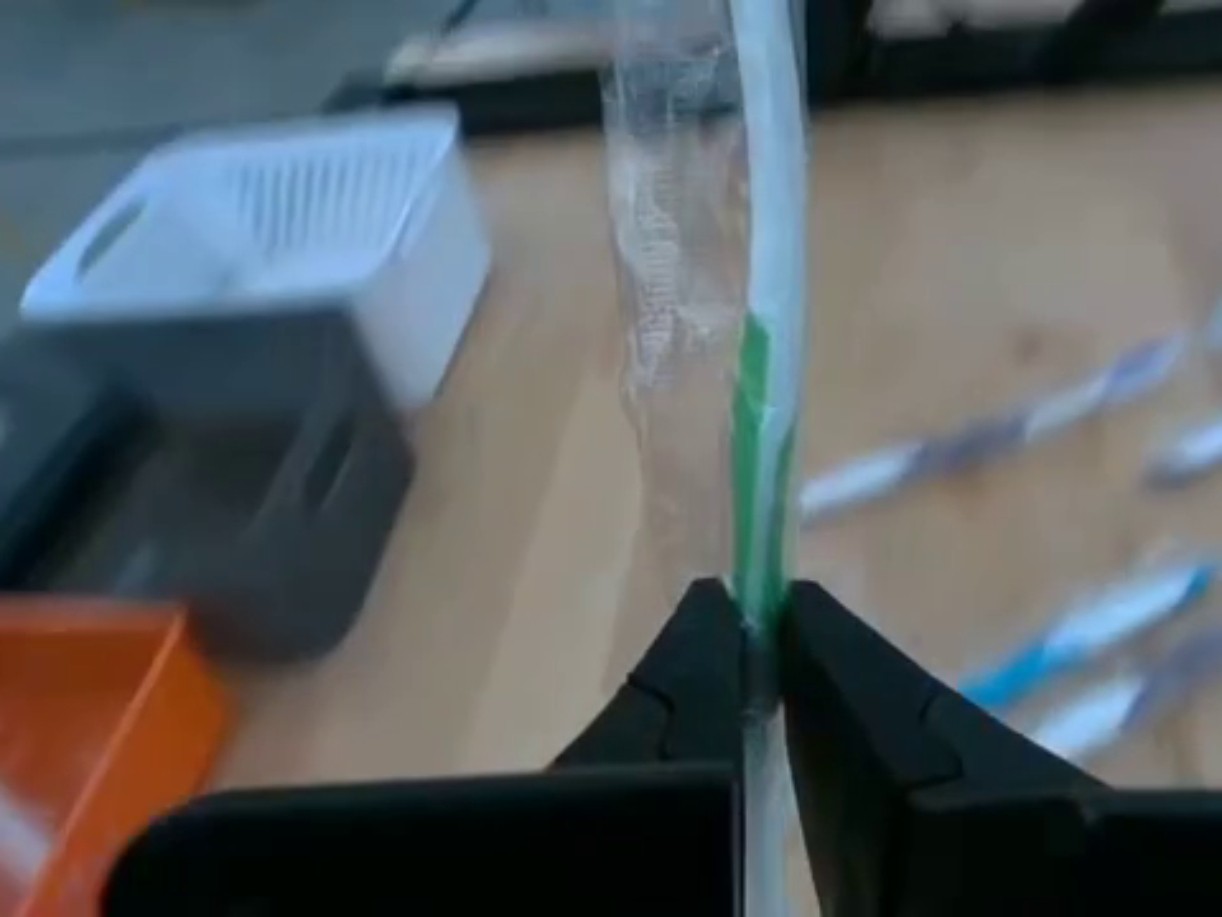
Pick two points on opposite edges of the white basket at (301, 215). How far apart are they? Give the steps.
True span ≈ 20.5 cm
Edges: (118, 187), (486, 272)
Apparent span = sqrt((486 - 118)^2 + (272 - 187)^2) = 378 px
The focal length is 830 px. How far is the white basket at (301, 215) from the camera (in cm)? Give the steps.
Distance = focal length * true span / apparent span = 830 * 20.5 / 378 = 45.0 cm
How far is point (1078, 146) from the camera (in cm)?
46.0
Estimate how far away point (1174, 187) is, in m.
0.425
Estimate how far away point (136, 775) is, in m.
0.272
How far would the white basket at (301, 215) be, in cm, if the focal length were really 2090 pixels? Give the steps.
Distance = focal length * true span / apparent span = 2090 * 20.5 / 378 = 113.3 cm
